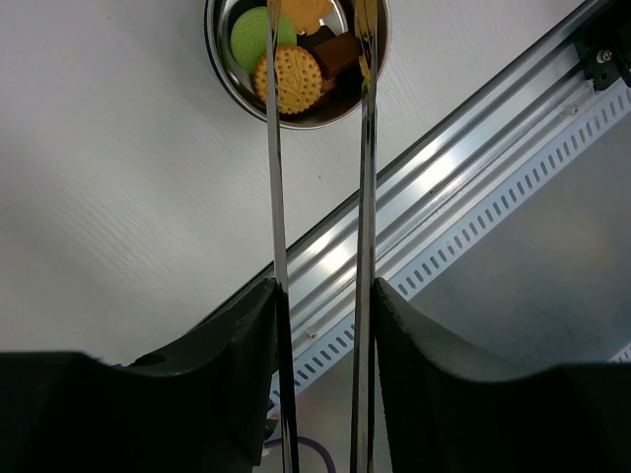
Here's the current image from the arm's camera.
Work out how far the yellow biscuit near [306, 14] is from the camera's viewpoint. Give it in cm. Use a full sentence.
Seen from the camera, the yellow biscuit near [306, 14] lies at a depth of 26.2cm.
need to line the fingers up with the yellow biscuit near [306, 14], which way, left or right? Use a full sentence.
With the gripper as reference, the yellow biscuit near [306, 14] sits to the left.
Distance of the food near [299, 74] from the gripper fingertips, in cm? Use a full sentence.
The separation between the fingertips and the food near [299, 74] measures 17.9cm.
